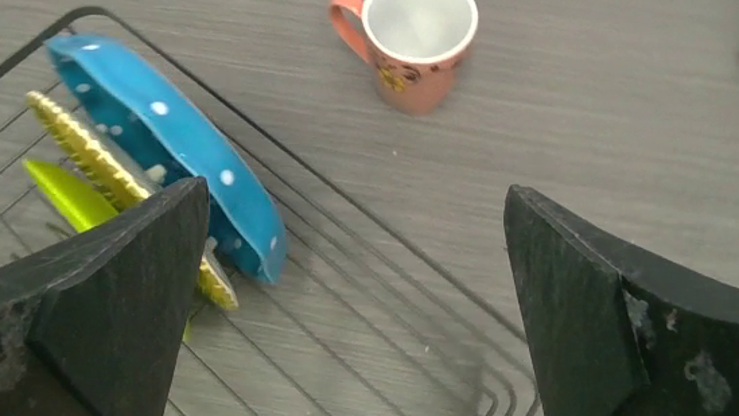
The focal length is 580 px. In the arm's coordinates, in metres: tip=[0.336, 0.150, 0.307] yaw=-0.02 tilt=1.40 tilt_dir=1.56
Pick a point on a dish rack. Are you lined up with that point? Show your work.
Dish rack: at (366, 358)
Spot straight below the gripper: (377, 362)
Offset right in the picture ≈ -0.007 m
Offset up in the picture ≈ 0.003 m
Picture right, in the arm's axes = (cos(yaw), sin(yaw)) = (cos(-0.02), sin(-0.02)) = (1.000, -0.020)
Picture up, in the arm's axes = (-sin(yaw), cos(yaw)) = (0.020, 1.000)
Move = offset right × picture right + offset up × picture up = -0.007 × (1.000, -0.020) + 0.003 × (0.020, 1.000) = (-0.007, 0.003) m
Goal = tip + move = (0.336, 0.150) + (-0.007, 0.003) = (0.329, 0.153) m
Length of the move = √((-0.007)² + 0.003²) = 0.008 m
Lined up (within 0.02 m)? 0.008 < 0.02, so yes
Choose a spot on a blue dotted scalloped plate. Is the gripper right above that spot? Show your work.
Blue dotted scalloped plate: at (140, 109)
Spot straight below the gripper: (377, 362)
Offset right in the picture ≈ -0.107 m
Offset up in the picture ≈ 0.085 m
Picture right, in the arm's axes = (cos(yaw), sin(yaw)) = (cos(-0.02), sin(-0.02)) = (1.000, -0.020)
Picture up, in the arm's axes = (-sin(yaw), cos(yaw)) = (0.020, 1.000)
Move = offset right × picture right + offset up × picture up = -0.107 × (1.000, -0.020) + 0.085 × (0.020, 1.000) = (-0.105, 0.087) m
Goal = tip + move = (0.336, 0.150) + (-0.105, 0.087) = (0.231, 0.237) m
Length of the move = √((-0.105)² + 0.087²) = 0.136 m
Lined up (within 0.02 m)? 0.136 ≥ 0.02, so no
